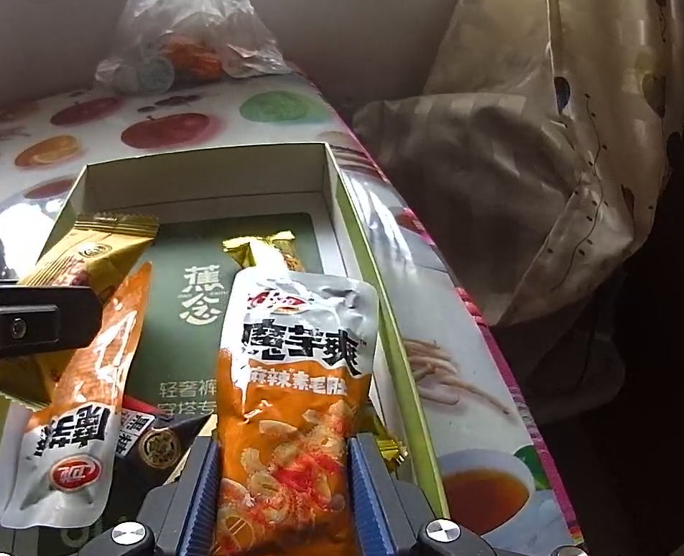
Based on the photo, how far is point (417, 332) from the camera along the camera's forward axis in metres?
0.198

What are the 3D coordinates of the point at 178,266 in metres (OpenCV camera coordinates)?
(-0.084, -0.007, 0.217)

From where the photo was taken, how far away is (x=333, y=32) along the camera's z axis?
589 mm

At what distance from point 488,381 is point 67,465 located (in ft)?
0.552

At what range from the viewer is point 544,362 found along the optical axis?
1.923 ft

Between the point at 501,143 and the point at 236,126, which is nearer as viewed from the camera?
the point at 236,126

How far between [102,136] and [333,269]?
288 millimetres

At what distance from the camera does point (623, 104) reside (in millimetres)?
421

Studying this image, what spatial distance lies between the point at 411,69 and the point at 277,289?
61.2 centimetres

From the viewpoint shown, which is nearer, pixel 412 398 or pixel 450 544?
pixel 450 544

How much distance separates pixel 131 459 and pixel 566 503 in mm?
164

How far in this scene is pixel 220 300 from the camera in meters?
0.201

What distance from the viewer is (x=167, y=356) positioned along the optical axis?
0.175 meters

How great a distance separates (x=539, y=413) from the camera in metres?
0.588

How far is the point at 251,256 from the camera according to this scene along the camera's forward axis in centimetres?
19.3

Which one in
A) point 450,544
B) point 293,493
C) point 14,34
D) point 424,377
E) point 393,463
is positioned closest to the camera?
point 450,544

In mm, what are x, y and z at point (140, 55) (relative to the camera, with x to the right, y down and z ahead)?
(-221, -268, 431)
